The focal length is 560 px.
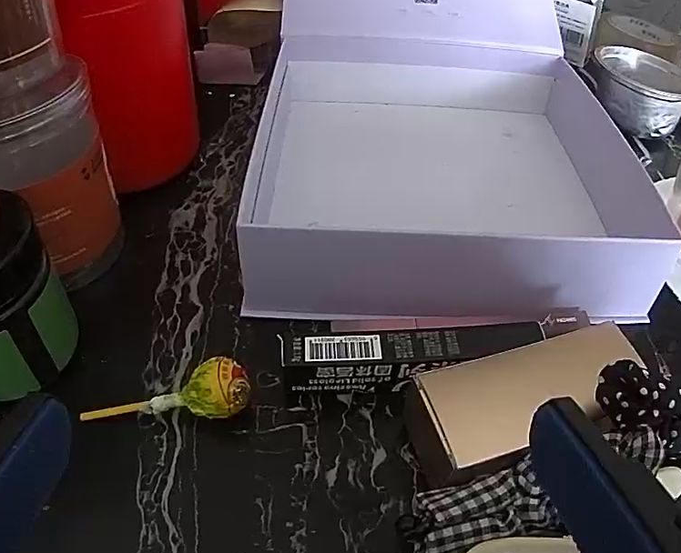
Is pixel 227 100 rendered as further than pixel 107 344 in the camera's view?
Yes

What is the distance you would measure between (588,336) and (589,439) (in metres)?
0.15

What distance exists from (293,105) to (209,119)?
0.221 feet

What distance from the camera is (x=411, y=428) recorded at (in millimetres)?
227

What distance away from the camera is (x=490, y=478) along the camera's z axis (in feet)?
0.60

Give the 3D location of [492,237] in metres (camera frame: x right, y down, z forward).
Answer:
(0.068, -0.016, 0.241)

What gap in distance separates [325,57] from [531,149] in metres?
0.17

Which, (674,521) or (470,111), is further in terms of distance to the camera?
(470,111)

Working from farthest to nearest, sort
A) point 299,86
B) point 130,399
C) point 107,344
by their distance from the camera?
1. point 299,86
2. point 107,344
3. point 130,399

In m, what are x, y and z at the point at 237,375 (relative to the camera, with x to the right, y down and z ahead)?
(-0.043, 0.042, 0.228)

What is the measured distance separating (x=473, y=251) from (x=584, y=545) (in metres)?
0.17

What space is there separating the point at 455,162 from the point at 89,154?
0.24 m

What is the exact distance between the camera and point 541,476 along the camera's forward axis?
109mm

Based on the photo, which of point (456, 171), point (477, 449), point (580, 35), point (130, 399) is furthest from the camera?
point (580, 35)

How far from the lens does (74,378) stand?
0.25m

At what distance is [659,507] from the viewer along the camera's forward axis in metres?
0.07

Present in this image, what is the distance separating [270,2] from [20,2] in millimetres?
249

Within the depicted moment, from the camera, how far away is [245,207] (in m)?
0.25

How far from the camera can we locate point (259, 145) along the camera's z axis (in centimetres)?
29.4

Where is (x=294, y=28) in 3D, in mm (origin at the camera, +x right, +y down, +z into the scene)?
(-33, -187, 392)

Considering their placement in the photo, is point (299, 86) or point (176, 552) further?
point (299, 86)

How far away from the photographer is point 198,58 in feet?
1.44

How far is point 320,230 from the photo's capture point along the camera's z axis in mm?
240
